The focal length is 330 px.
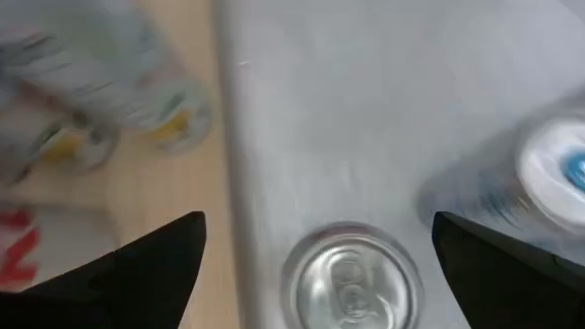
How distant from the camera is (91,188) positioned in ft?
0.775

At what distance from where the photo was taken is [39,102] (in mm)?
173

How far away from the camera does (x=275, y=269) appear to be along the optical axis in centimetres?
25.9

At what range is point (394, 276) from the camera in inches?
9.92

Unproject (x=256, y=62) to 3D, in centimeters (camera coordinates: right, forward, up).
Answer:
(-3.3, 30.2, 9.4)

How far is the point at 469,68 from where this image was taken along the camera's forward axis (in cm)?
28.6

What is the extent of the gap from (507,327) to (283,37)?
28.4 centimetres

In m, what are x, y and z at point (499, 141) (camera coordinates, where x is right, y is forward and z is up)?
(0.169, 0.269, 0.019)

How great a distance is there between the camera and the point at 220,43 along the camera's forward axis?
309mm

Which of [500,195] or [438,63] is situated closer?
[500,195]

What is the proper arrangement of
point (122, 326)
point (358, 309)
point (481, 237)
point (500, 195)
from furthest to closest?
point (358, 309) → point (500, 195) → point (481, 237) → point (122, 326)

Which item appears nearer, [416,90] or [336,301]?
[336,301]

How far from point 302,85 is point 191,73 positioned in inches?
3.79

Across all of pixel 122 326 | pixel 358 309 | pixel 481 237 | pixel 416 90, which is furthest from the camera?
pixel 416 90

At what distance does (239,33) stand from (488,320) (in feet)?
0.979

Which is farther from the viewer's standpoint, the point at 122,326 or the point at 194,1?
the point at 194,1

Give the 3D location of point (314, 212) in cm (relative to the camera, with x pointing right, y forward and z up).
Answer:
(1.8, 26.7, -3.9)

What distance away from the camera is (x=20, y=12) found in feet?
0.313

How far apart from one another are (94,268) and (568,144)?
0.560 feet

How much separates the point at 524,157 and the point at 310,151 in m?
0.164

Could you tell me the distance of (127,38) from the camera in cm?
13.2

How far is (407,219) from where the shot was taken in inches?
10.26

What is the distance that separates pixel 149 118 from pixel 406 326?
228 mm
